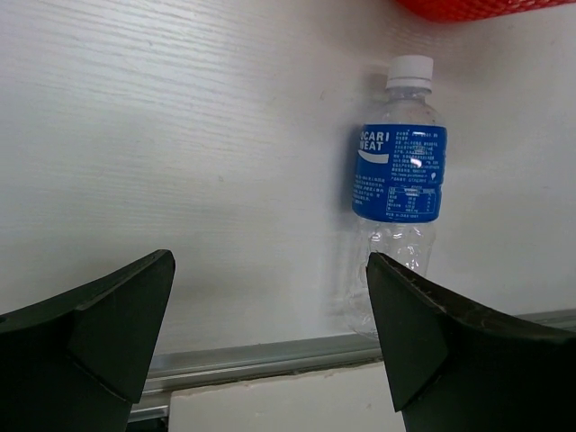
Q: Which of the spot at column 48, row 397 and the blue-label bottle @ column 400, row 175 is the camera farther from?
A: blue-label bottle @ column 400, row 175
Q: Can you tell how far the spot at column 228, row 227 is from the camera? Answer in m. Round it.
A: 0.25
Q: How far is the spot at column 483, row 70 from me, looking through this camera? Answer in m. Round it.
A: 0.31
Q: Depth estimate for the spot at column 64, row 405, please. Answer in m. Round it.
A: 0.08
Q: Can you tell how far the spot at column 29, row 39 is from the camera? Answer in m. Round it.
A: 0.19
